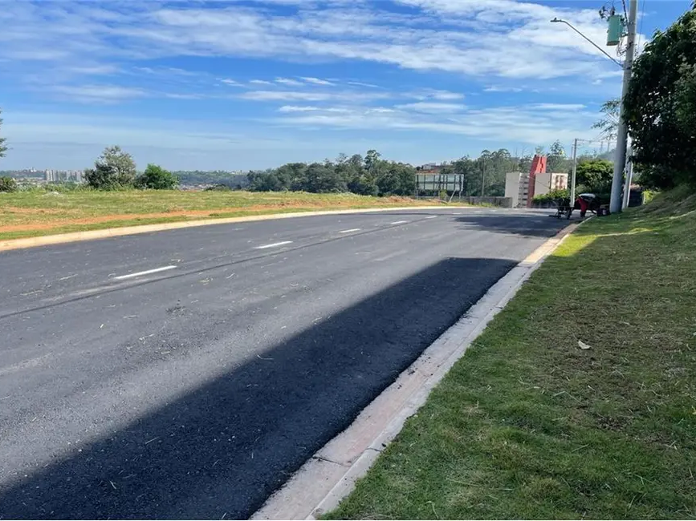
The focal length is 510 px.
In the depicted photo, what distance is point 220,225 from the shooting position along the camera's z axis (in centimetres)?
1879

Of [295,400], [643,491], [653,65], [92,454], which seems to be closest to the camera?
[643,491]

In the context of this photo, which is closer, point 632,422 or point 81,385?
point 632,422

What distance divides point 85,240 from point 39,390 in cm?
1096

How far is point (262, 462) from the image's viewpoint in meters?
3.18

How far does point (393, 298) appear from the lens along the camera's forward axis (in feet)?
24.2

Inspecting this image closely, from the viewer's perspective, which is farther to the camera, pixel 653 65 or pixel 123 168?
pixel 123 168

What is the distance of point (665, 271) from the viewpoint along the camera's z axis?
7.80 m

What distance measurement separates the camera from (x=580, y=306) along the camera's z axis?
614cm

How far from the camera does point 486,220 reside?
22440 mm

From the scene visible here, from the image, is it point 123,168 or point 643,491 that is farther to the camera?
point 123,168

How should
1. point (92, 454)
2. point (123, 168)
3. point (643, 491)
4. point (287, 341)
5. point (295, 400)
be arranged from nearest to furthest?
point (643, 491) < point (92, 454) < point (295, 400) < point (287, 341) < point (123, 168)

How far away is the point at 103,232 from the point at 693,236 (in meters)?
15.1

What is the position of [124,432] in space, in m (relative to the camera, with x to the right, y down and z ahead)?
(-1.54, 1.19, 3.52)

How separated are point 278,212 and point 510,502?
22486 millimetres

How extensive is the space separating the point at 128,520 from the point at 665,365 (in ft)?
13.7

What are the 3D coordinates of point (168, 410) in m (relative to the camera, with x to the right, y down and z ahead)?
(-1.35, 1.13, 3.85)

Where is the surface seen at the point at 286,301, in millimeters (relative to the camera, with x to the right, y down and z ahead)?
(-852, 578, 7133)

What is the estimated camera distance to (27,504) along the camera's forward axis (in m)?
2.75

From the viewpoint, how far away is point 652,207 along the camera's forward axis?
21766mm

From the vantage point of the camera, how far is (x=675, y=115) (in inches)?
656

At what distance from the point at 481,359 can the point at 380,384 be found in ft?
3.13

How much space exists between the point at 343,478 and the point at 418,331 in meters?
3.12
